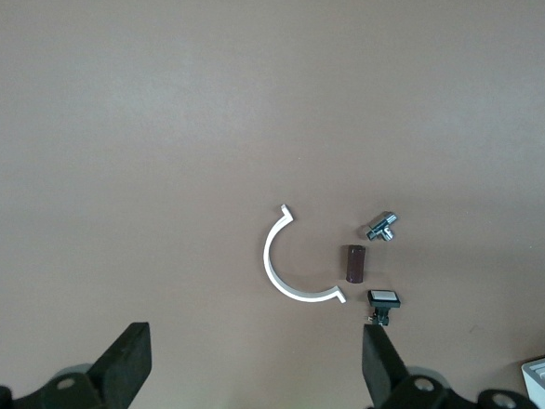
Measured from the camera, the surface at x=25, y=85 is 0.61 meters away.
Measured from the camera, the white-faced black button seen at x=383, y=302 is 0.61 meters away.
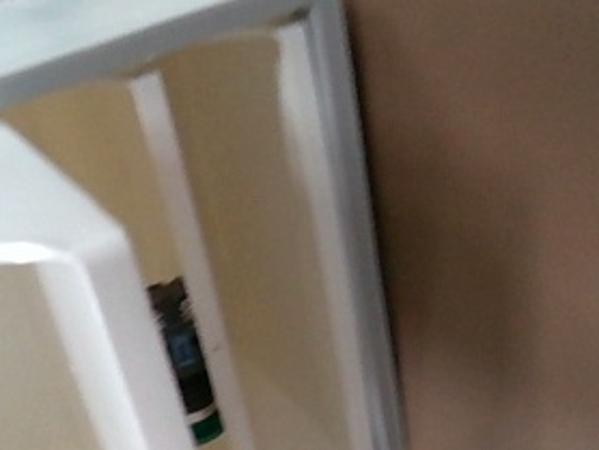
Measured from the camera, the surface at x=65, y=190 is 0.22 meters away.
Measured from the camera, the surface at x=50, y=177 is 0.23 meters away.
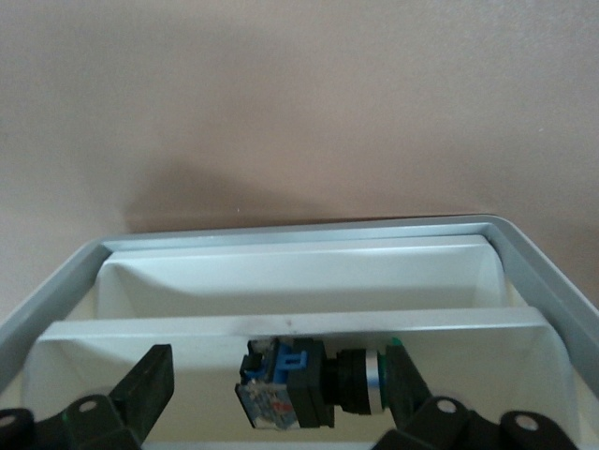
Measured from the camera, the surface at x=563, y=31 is 0.18 meters away.
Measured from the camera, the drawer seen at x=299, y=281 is 0.25 meters away.
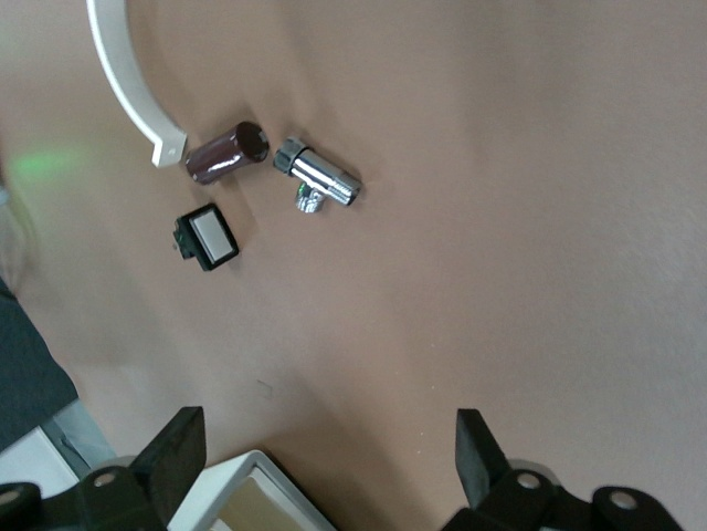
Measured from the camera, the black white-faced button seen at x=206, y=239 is 0.35 meters away.
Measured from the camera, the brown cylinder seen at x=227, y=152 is 0.29 meters away.
